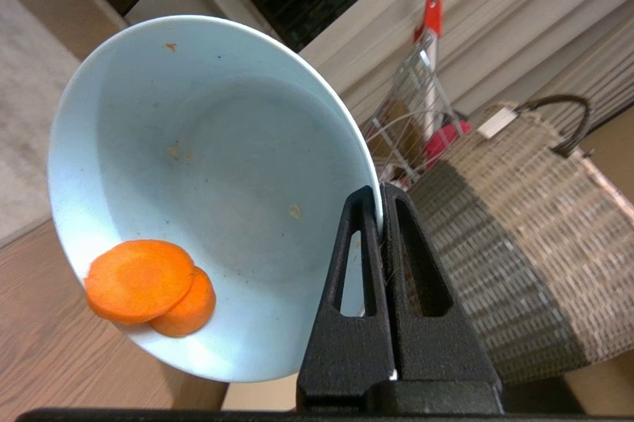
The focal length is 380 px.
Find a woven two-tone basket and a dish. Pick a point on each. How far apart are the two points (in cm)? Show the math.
Woven two-tone basket: at (545, 247), depth ~ 49.2 cm
Dish: at (203, 176), depth ~ 26.6 cm
Difference in the image plane ~ 36.9 cm
Depth difference = 49.2 - 26.6 = 22.6 cm
Distance = sqrt(difference in the image plane**2 + depth difference**2) = sqrt(36.9**2 + 22.6**2) = 43.3 cm
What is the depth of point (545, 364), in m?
0.53
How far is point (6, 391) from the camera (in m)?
0.58
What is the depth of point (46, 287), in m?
0.73
